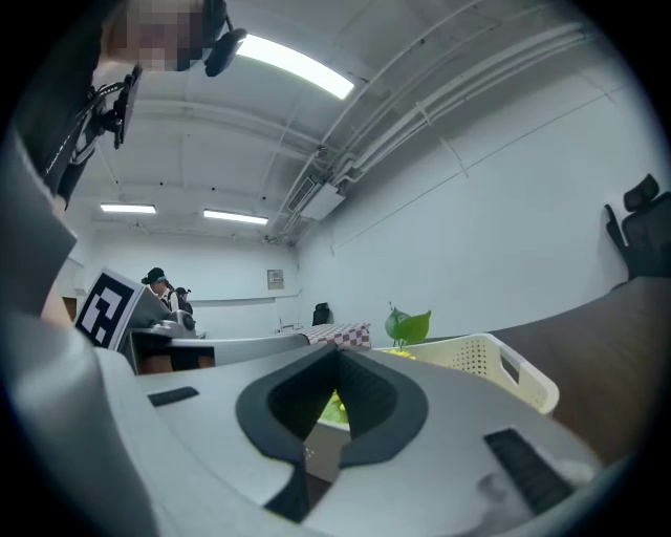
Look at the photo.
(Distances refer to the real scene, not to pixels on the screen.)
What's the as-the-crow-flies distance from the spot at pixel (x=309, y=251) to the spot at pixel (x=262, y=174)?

Roughly 204.9cm.

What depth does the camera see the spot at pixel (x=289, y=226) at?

Somewhere near 358.5cm.

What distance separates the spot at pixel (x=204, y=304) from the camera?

I'd say 294.5cm.

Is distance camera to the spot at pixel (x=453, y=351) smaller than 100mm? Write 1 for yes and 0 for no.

0

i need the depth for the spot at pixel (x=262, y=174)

Approximately 248.0cm.

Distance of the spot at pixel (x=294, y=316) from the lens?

That's 408.7cm.

